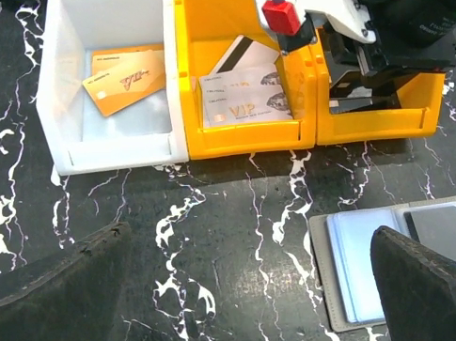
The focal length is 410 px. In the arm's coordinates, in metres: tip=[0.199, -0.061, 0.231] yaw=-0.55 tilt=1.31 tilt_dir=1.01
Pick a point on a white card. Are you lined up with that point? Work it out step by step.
White card: pixel (245, 101)
Where the gripper would land, going straight down: (244, 313)
Gap right in the image ≈ -0.002 m
Gap up in the image ≈ 0.215 m
Image right, in the arm's axes = (cos(yaw), sin(yaw)) = (cos(-0.55), sin(-0.55)) = (0.853, -0.523)
Image up, in the arm's axes = (-sin(yaw), cos(yaw)) = (0.523, 0.853)
Move = gap right * image right + gap up * image up = -0.002 * (0.853, -0.523) + 0.215 * (0.523, 0.853) = (0.111, 0.184) m
Goal = tip + move = (0.199, -0.061) + (0.111, 0.184) = (0.310, 0.123) m
Distance to move = sqrt(0.111^2 + 0.184^2) = 0.215 m
Lined up (within 0.02 m)? 0.215 >= 0.02, so no
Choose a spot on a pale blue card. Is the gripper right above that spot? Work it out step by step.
Pale blue card: pixel (358, 271)
Where the gripper would land, going straight down: (244, 313)
Gap right in the image ≈ 0.097 m
Gap up in the image ≈ 0.033 m
Image right, in the arm's axes = (cos(yaw), sin(yaw)) = (cos(-0.55), sin(-0.55)) = (0.853, -0.523)
Image up, in the arm's axes = (-sin(yaw), cos(yaw)) = (0.523, 0.853)
Move = gap right * image right + gap up * image up = 0.097 * (0.853, -0.523) + 0.033 * (0.523, 0.853) = (0.100, -0.023) m
Goal = tip + move = (0.199, -0.061) + (0.100, -0.023) = (0.299, -0.084) m
Distance to move = sqrt(0.100^2 + (-0.023)^2) = 0.103 m
Lined up (within 0.02 m)? 0.103 >= 0.02, so no
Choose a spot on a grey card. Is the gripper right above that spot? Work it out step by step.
Grey card: pixel (443, 236)
Where the gripper would land, going straight down: (244, 313)
Gap right in the image ≈ 0.183 m
Gap up in the image ≈ 0.067 m
Image right, in the arm's axes = (cos(yaw), sin(yaw)) = (cos(-0.55), sin(-0.55)) = (0.853, -0.523)
Image up, in the arm's axes = (-sin(yaw), cos(yaw)) = (0.523, 0.853)
Move = gap right * image right + gap up * image up = 0.183 * (0.853, -0.523) + 0.067 * (0.523, 0.853) = (0.191, -0.039) m
Goal = tip + move = (0.199, -0.061) + (0.191, -0.039) = (0.390, -0.100) m
Distance to move = sqrt(0.191^2 + (-0.039)^2) = 0.195 m
Lined up (within 0.02 m)? 0.195 >= 0.02, so no
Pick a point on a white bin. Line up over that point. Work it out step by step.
White bin: pixel (109, 12)
Where the gripper would land, going straight down: (244, 313)
Gap right in the image ≈ -0.145 m
Gap up in the image ≈ 0.294 m
Image right, in the arm's axes = (cos(yaw), sin(yaw)) = (cos(-0.55), sin(-0.55)) = (0.853, -0.523)
Image up, in the arm's axes = (-sin(yaw), cos(yaw)) = (0.523, 0.853)
Move = gap right * image right + gap up * image up = -0.145 * (0.853, -0.523) + 0.294 * (0.523, 0.853) = (0.030, 0.327) m
Goal = tip + move = (0.199, -0.061) + (0.030, 0.327) = (0.229, 0.266) m
Distance to move = sqrt(0.030^2 + 0.327^2) = 0.328 m
Already lined up (within 0.02 m)? 0.328 >= 0.02, so no
